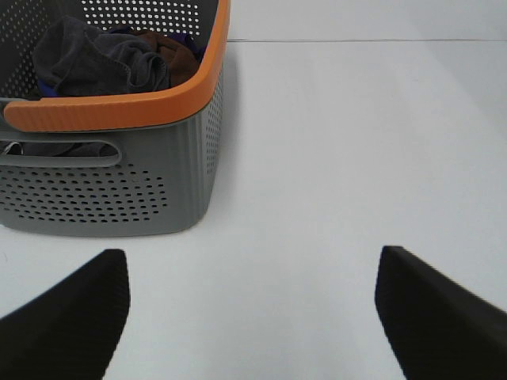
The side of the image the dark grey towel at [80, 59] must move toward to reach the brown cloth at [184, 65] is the right.
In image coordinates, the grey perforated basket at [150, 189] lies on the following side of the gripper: left.
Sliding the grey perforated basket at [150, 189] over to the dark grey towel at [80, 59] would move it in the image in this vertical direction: up.
